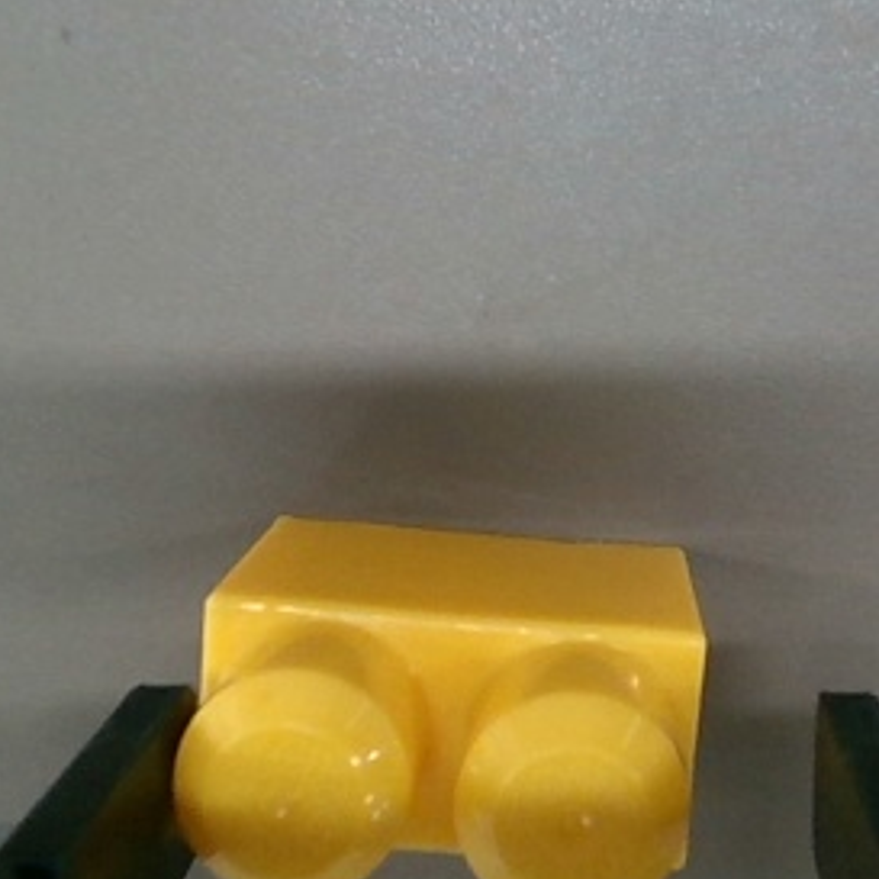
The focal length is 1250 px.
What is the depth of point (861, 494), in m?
0.188
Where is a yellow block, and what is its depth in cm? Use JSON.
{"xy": [481, 700], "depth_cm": 14.8}
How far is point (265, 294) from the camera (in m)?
0.184
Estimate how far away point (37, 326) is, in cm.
18.4
